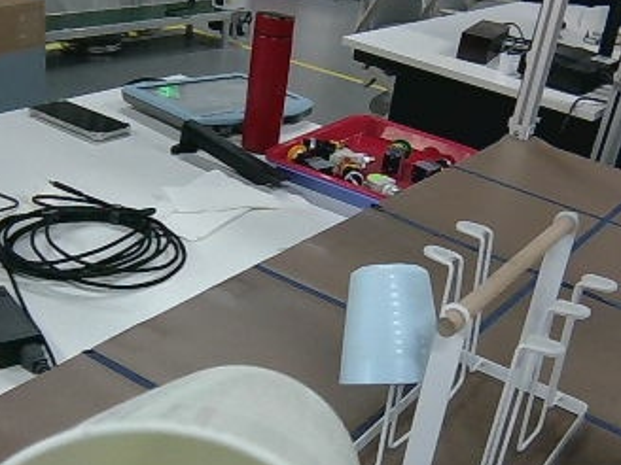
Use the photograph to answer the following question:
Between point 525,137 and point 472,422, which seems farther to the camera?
point 525,137

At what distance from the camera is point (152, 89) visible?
1573 mm

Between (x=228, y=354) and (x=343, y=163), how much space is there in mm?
644

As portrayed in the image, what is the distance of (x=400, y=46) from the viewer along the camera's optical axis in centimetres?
225.2

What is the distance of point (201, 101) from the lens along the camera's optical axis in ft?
5.074

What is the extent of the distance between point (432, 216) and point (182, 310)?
0.416m

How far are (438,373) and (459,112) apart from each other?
1.752 m

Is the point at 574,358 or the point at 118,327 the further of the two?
the point at 118,327

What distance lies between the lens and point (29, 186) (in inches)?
48.12

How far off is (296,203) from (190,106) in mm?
338

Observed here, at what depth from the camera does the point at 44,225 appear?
43.74 inches

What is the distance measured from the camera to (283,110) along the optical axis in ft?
4.781

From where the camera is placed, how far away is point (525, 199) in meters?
1.236

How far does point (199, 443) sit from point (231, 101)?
1.387m

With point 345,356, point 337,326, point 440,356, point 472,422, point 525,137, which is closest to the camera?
point 440,356

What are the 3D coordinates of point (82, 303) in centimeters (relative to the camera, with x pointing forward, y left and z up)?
(97.0, 25.2, -7.9)

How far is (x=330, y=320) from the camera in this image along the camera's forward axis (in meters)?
0.867

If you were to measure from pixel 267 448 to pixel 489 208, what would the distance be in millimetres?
1071

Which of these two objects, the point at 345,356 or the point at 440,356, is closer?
the point at 440,356

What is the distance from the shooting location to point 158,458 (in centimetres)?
21.2

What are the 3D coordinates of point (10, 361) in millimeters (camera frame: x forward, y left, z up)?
(845, 289, -125)

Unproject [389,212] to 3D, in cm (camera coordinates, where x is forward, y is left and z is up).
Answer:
(112.7, -10.1, 2.5)

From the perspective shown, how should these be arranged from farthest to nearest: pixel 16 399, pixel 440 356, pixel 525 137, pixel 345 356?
pixel 525 137 → pixel 16 399 → pixel 345 356 → pixel 440 356
